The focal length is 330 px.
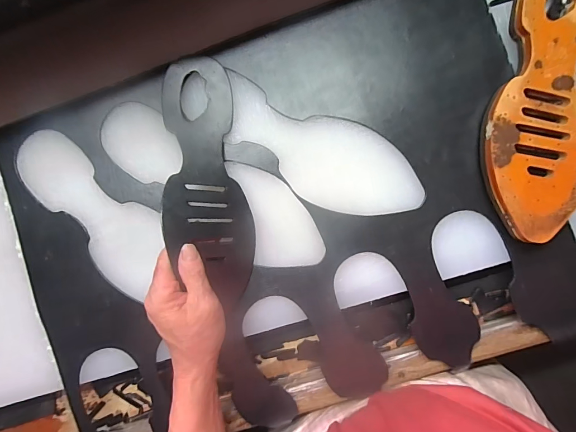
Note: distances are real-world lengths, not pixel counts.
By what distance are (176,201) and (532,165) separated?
14.15 inches

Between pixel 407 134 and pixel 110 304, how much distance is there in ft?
1.262

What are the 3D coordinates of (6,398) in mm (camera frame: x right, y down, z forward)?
(-344, 222, 389)

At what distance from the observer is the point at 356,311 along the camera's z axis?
399 millimetres

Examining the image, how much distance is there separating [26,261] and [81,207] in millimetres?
90

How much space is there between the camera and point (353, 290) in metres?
0.360

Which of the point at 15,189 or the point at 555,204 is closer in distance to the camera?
the point at 555,204

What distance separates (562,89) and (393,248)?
9.10 inches

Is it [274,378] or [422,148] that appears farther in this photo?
[274,378]

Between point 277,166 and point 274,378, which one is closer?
point 277,166

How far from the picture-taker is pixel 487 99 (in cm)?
35.5

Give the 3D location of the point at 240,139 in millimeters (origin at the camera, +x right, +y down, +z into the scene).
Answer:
(-54, -86, 367)

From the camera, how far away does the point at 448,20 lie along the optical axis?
0.364 meters

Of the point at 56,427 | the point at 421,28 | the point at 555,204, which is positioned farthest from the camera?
the point at 56,427

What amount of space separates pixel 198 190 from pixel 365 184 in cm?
18.0

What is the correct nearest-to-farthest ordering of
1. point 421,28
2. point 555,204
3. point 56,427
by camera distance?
1. point 555,204
2. point 421,28
3. point 56,427

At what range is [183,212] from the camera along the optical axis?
319 mm

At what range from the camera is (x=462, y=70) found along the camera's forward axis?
36.1 cm

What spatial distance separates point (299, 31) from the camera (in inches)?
14.53

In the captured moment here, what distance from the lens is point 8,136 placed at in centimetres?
37.7

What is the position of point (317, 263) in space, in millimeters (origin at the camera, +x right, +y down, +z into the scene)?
(32, 53, 365)

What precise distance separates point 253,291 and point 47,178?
0.279 m

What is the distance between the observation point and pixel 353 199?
0.361 meters
